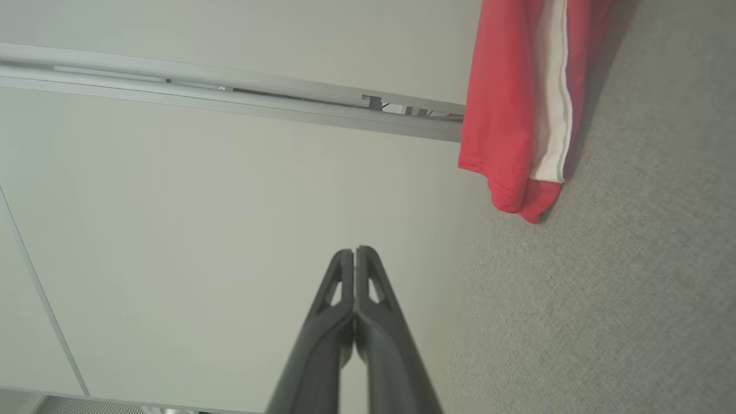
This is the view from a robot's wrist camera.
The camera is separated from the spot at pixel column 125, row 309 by 82.7 cm.
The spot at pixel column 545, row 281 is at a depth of 23.7 cm.
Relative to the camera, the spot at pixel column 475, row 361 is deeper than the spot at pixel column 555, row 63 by 8.6 cm.
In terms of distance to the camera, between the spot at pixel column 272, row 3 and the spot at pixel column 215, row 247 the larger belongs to the spot at pixel column 215, row 247.
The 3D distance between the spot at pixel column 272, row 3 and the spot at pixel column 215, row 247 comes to 50.0 cm.
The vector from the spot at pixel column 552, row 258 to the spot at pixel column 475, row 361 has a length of 14.7 cm.
